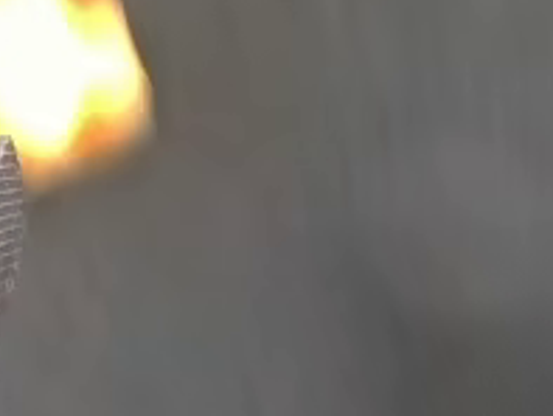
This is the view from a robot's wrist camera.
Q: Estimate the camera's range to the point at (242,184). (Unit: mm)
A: 264 millimetres
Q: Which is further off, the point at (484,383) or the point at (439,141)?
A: the point at (439,141)
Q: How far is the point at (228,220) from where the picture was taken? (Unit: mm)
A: 258 millimetres
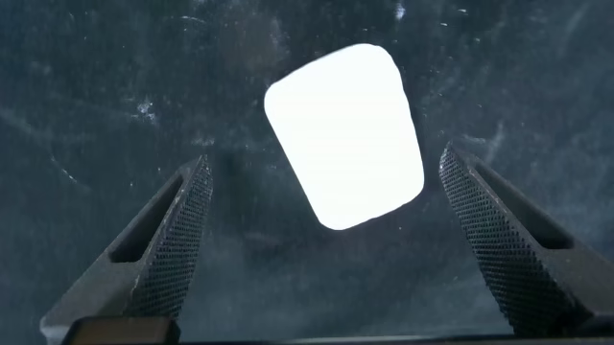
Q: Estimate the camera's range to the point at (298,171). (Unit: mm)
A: 155 millimetres
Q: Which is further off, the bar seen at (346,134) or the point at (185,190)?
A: the bar seen at (346,134)
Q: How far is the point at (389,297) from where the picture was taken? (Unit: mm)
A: 231 millimetres
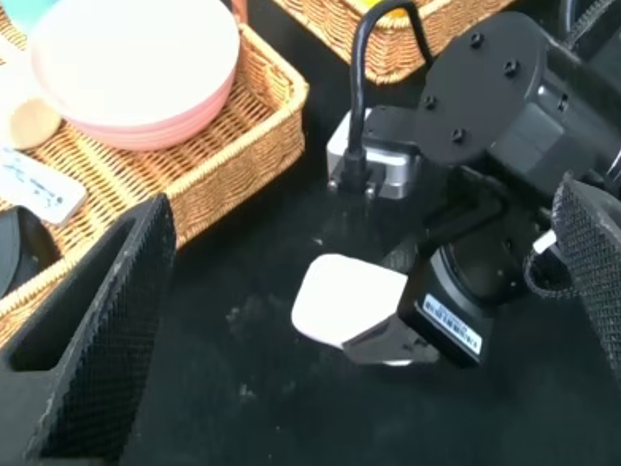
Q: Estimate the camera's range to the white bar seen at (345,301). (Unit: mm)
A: 332 millimetres
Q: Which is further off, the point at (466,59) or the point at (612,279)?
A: the point at (466,59)
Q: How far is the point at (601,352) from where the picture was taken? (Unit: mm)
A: 350 millimetres
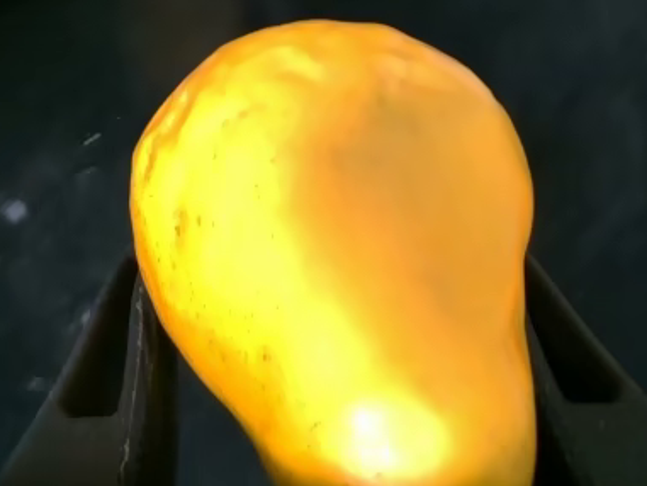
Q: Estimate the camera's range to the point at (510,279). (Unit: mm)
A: 75 millimetres
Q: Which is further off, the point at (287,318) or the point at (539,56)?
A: the point at (539,56)
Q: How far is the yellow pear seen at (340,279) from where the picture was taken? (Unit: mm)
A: 62 millimetres
